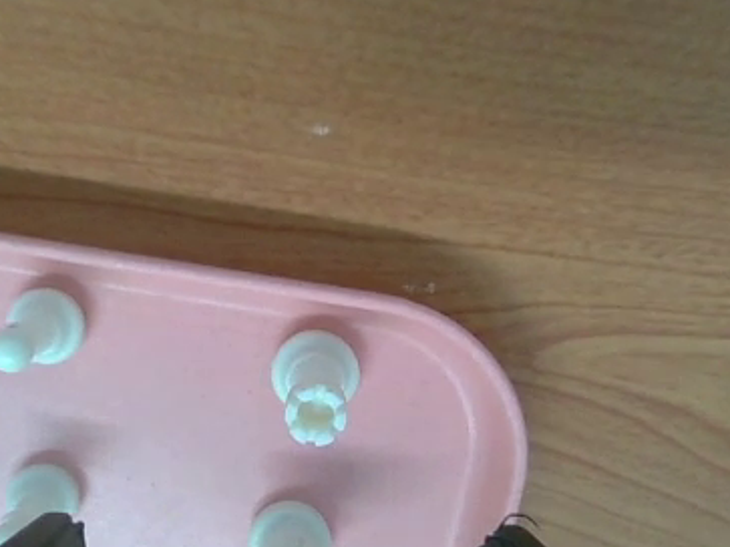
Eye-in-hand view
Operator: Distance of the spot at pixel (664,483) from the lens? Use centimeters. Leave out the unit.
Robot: 17.8
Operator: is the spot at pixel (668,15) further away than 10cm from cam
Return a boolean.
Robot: True
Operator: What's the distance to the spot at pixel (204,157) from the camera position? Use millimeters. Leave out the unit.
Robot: 157
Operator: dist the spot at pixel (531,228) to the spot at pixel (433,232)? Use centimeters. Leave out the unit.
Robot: 2.0
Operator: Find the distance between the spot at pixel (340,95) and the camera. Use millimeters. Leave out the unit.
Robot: 157
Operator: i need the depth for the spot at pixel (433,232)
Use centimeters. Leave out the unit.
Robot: 16.3
